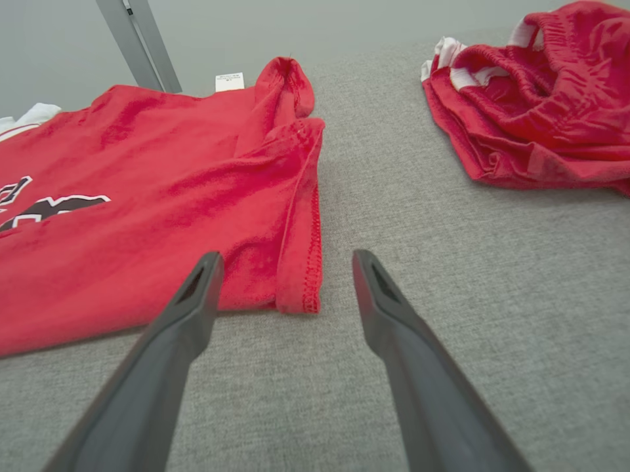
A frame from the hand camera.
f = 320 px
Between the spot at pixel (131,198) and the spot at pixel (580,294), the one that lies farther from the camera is the spot at pixel (131,198).
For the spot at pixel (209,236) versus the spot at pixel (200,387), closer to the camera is the spot at pixel (200,387).
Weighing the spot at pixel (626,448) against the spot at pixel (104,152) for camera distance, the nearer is the spot at pixel (626,448).
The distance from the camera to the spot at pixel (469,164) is 0.187 metres.
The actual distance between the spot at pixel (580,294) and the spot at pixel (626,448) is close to 0.056 metres.
